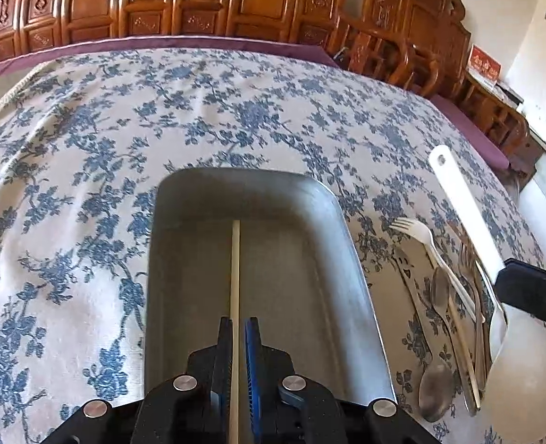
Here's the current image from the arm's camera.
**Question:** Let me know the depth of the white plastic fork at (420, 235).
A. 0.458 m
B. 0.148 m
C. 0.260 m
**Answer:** C.

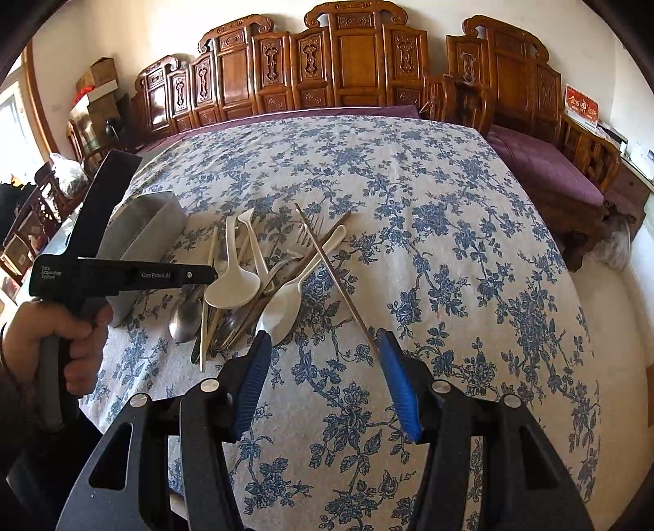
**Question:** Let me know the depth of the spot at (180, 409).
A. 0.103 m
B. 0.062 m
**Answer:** B.

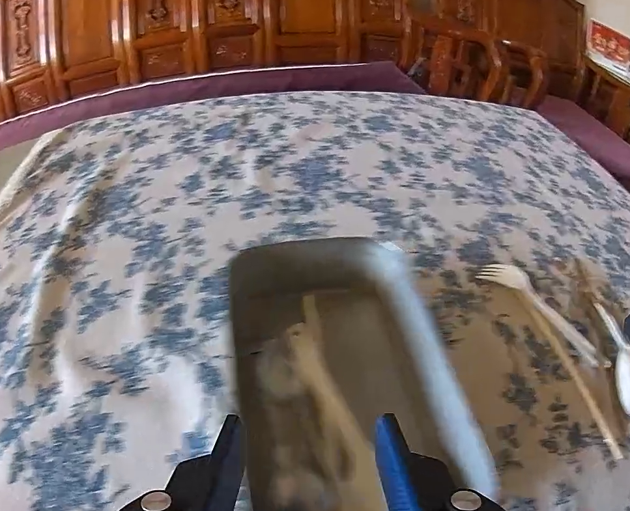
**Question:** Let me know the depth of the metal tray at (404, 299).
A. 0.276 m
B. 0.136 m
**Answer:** A.

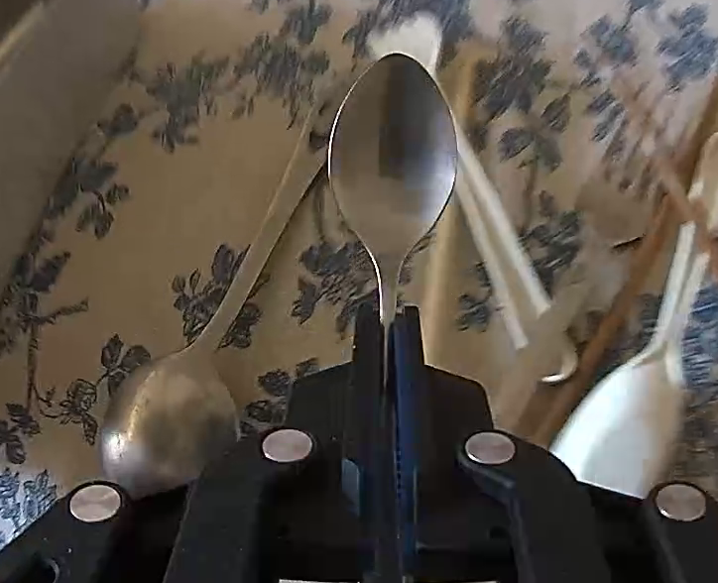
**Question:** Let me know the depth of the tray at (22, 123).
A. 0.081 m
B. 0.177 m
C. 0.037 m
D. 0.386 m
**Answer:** B.

